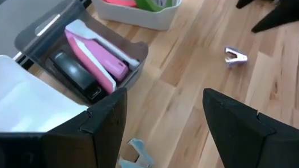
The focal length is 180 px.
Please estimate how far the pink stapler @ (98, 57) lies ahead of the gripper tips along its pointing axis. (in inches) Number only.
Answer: 9.3
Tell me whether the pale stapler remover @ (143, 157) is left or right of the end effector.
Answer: left
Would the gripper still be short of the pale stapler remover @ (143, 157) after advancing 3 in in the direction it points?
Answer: Yes
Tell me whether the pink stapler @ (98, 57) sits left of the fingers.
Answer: Yes
